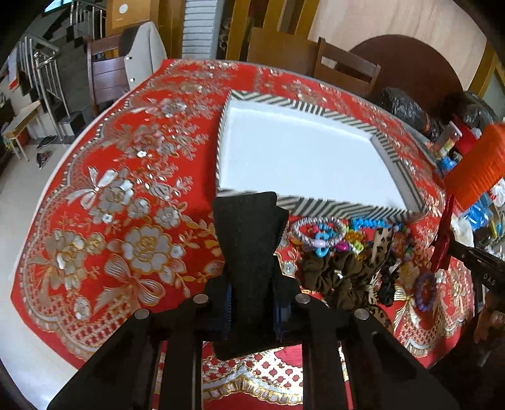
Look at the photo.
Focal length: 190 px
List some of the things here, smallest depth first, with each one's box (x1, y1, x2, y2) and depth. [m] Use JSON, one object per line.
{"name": "black scrunchie", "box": [377, 254, 399, 307], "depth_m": 0.154}
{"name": "brown scrunchie", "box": [301, 252, 372, 311], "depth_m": 0.158}
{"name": "beaded bracelet", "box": [291, 217, 346, 249], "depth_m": 0.197}
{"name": "beaded bracelet", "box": [400, 226, 415, 263], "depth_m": 0.214}
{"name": "beaded bracelet", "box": [350, 218, 392, 231], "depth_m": 0.215}
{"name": "white striped tray", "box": [216, 91, 427, 222], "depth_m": 0.272}
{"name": "wooden chair", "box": [313, 38, 381, 97], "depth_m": 0.809}

